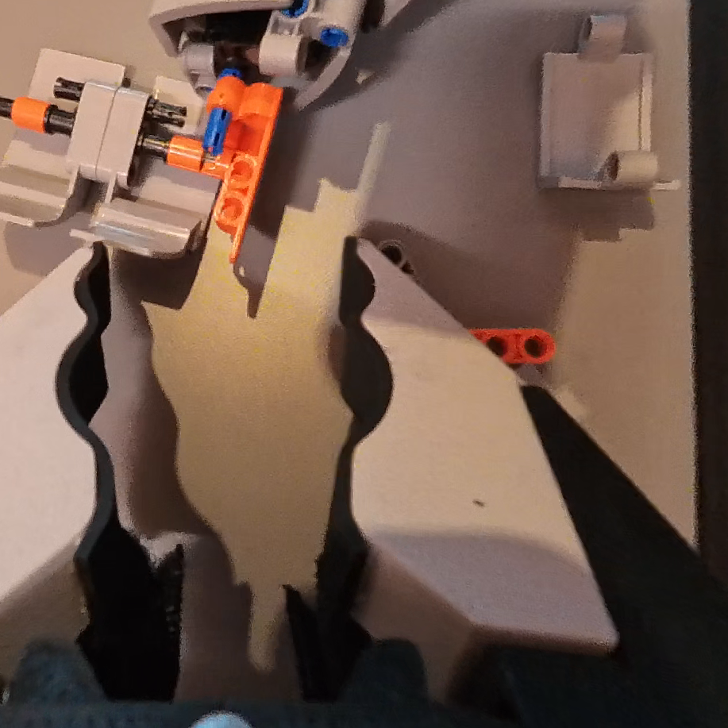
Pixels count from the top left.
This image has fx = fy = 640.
Camera-to-grey curved panel at (595, 119) range? Report lengths in mm.
161 mm
More than 60 mm between the camera and the spot at (117, 335)?
yep
is the spot at (232, 80) more distant from the lens than the spot at (596, 502)
yep
